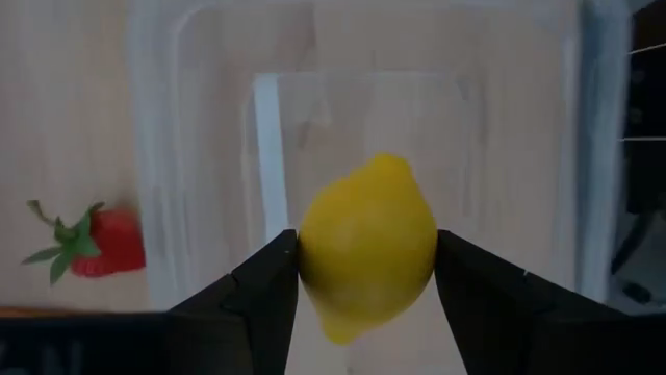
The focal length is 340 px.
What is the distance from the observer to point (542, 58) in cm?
19.0

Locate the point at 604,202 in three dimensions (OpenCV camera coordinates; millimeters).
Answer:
(163, 7, 202)

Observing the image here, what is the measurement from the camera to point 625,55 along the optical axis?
0.538ft

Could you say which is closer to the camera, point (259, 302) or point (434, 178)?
point (259, 302)

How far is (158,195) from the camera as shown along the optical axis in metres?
0.175

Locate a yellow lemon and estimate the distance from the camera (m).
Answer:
(366, 248), 0.089 m

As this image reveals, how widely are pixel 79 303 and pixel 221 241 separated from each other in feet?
0.267

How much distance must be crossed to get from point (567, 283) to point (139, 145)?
264 millimetres

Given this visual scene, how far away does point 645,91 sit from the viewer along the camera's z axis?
0.157 m

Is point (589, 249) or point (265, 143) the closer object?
point (265, 143)

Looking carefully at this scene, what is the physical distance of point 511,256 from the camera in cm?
20.5

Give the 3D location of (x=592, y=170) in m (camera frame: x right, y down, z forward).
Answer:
(0.154, -0.012, 0.200)

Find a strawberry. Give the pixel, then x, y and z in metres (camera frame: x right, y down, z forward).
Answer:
(99, 242), at (-0.104, 0.023, 0.148)

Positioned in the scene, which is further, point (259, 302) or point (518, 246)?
point (518, 246)

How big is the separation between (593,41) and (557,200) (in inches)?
3.60

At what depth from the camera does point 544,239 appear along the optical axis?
0.206 m

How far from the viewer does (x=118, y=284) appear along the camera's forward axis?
0.179m

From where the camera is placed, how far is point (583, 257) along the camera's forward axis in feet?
0.691

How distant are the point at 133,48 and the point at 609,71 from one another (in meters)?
0.242
